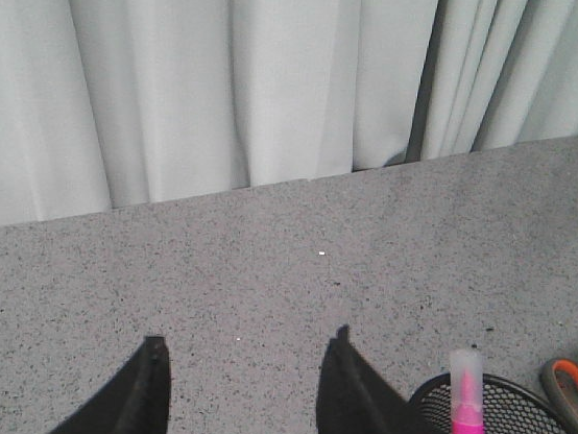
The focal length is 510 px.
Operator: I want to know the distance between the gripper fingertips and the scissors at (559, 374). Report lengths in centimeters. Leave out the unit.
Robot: 38
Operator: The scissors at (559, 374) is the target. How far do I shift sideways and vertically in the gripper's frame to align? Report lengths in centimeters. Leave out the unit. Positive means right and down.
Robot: [24, 17]
